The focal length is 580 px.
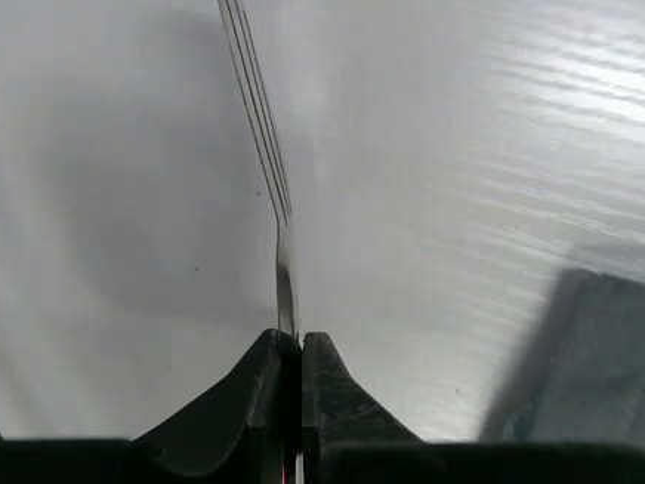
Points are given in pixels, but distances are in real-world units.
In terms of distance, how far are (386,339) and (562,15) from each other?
3.90 inches

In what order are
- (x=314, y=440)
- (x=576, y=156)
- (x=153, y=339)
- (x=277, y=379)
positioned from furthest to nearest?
1. (x=153, y=339)
2. (x=576, y=156)
3. (x=277, y=379)
4. (x=314, y=440)

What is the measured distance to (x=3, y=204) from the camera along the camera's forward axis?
0.594ft

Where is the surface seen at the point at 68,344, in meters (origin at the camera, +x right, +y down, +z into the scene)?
(-0.082, 0.033, 0.185)

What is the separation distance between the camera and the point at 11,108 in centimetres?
17.6

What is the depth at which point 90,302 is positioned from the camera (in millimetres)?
182

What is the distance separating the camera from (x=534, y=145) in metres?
0.158

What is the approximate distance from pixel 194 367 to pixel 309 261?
5.1 centimetres

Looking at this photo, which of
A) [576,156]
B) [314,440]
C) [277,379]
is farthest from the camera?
[576,156]

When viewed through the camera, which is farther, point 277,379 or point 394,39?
point 394,39

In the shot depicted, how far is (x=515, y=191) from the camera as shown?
0.527ft

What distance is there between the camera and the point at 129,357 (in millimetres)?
182

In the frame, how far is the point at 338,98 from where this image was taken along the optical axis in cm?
16.3

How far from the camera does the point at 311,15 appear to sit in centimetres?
16.1

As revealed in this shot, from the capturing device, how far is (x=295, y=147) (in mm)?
167

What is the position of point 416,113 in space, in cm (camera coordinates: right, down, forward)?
(2.6, -3.5, 16.1)

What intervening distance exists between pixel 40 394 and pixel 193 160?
95 mm

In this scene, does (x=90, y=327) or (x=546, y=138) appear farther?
(x=90, y=327)

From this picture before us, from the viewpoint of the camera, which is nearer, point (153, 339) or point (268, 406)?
point (268, 406)

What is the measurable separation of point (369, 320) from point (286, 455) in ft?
0.203

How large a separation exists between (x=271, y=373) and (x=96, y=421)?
10.7 centimetres

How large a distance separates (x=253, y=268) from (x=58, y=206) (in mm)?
64

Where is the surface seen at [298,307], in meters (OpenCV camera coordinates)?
(-0.007, 0.020, 0.173)
